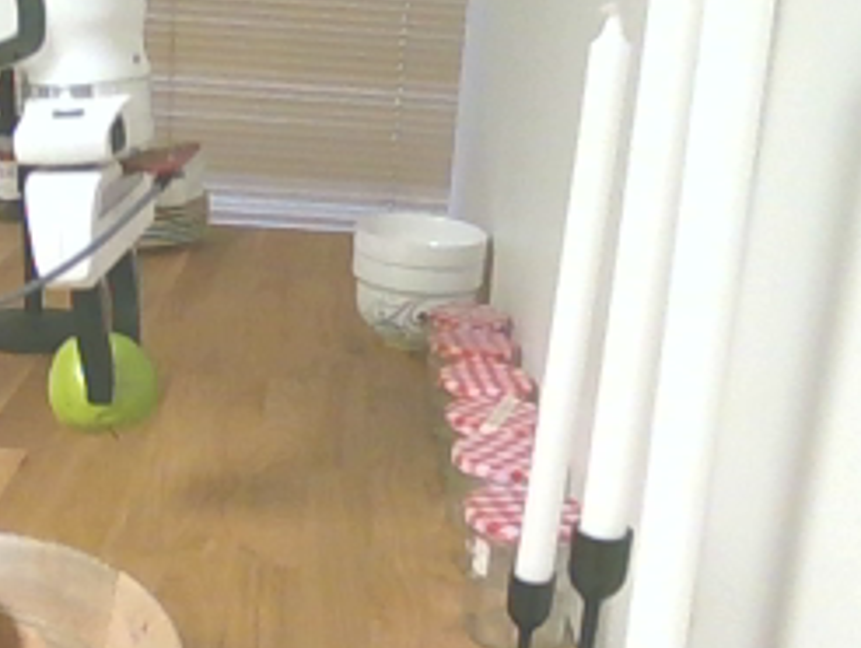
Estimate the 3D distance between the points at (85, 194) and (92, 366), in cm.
14.3
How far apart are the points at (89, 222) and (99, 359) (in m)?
0.122
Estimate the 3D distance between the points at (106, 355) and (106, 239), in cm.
8.5
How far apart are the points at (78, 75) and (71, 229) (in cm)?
10.6
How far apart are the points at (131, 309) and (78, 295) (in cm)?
9.3
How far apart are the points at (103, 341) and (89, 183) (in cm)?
12.8
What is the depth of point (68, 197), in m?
0.875
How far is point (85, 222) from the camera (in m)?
0.876
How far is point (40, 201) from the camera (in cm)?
87.9
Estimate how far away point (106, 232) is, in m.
0.927
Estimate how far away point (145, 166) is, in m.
1.031
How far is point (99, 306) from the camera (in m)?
0.943
